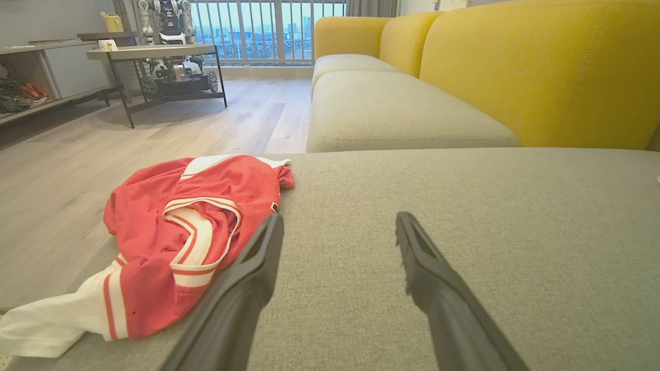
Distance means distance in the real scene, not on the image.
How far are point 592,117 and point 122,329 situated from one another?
949mm

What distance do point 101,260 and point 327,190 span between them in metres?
0.27

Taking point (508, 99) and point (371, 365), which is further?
point (508, 99)

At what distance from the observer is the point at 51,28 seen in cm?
225.1

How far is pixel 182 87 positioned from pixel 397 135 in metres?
2.55

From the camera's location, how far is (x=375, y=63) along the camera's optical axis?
7.015 ft

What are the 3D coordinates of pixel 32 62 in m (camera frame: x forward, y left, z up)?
(1.831, 1.949, 0.813)

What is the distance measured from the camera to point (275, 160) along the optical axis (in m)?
0.53

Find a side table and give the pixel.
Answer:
(157, 62)

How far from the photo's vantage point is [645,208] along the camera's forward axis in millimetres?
333

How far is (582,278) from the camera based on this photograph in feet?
0.81

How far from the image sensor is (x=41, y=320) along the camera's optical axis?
0.679ft

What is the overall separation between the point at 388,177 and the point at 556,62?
0.61 meters

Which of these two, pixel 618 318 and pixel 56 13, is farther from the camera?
pixel 56 13

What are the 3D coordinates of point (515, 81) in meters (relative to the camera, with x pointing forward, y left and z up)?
(0.818, -0.543, 0.305)

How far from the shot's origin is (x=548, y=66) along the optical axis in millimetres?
694

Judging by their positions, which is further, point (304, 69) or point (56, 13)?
point (304, 69)

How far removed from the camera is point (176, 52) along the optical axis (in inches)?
74.69
